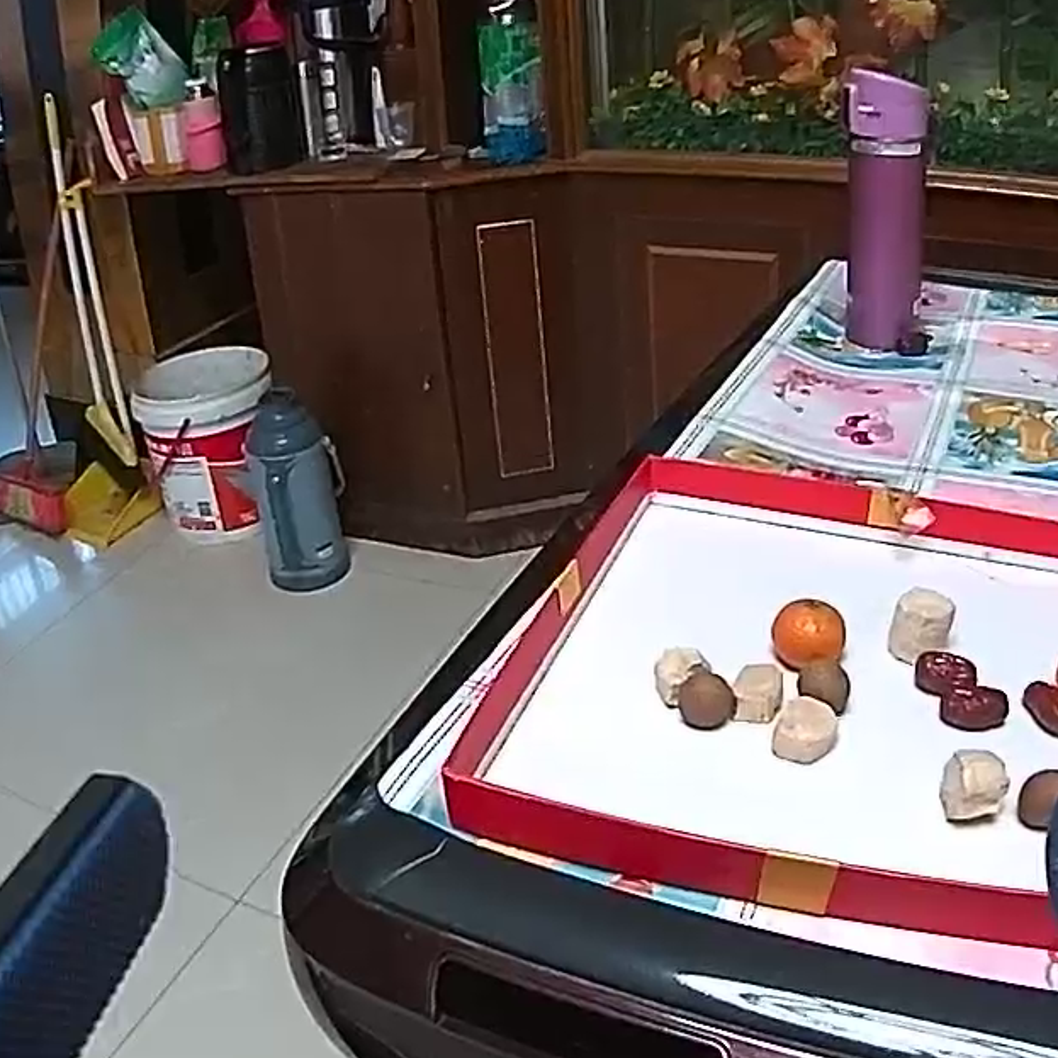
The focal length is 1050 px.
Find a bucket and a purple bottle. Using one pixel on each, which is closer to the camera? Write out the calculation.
Bucket: pixel (192, 408), depth ≈ 192.3 cm
Purple bottle: pixel (890, 109), depth ≈ 72.7 cm
Depths: 72.7 < 192.3
Closer to the camera: purple bottle
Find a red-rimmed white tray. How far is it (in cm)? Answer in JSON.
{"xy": [571, 761], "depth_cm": 40.4}
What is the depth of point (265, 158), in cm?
178.0
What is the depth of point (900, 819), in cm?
36.7
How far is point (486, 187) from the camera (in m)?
1.677
